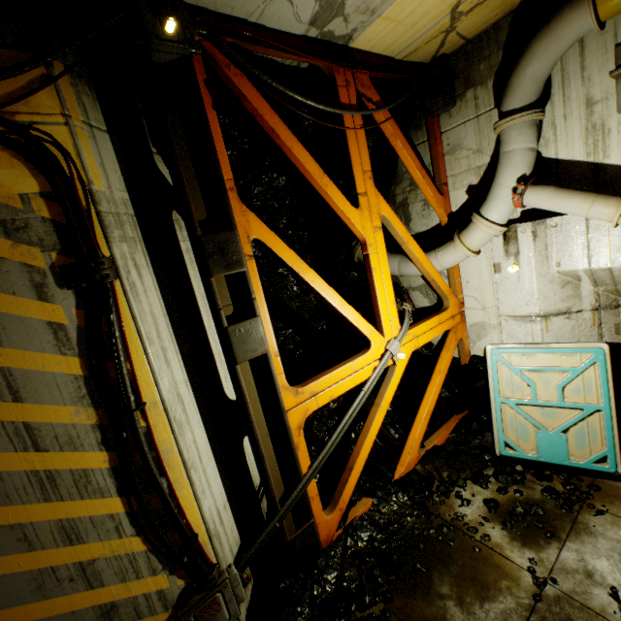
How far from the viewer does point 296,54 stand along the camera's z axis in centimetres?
400

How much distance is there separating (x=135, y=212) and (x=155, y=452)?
2.51m

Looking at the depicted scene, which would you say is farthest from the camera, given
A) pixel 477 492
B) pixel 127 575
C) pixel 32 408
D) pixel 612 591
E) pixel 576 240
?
pixel 477 492

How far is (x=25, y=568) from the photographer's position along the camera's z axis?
2600mm

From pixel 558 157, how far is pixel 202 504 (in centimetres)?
685

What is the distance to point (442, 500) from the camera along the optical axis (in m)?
5.05

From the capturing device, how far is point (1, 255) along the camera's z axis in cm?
247

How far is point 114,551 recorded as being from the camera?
9.75ft

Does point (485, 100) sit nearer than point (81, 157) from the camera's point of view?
No

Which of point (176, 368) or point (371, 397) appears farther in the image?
point (371, 397)

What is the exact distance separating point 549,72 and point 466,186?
6.32ft

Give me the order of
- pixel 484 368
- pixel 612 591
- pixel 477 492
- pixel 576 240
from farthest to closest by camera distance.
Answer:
pixel 484 368 > pixel 477 492 > pixel 576 240 > pixel 612 591

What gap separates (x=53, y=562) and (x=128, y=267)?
2.68 m

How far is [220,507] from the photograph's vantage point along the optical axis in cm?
377

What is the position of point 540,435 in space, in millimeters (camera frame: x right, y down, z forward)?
(3786, 2049, 5102)

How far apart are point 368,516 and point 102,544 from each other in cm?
368

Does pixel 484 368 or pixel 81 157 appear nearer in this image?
pixel 81 157

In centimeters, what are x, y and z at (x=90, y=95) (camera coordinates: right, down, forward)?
(-212, -208, 300)

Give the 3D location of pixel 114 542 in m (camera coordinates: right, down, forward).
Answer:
(-1.88, 2.22, 2.96)

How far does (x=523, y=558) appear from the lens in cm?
399

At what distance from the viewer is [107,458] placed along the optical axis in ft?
9.58

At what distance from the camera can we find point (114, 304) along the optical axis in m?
2.88

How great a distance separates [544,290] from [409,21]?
4.52 meters
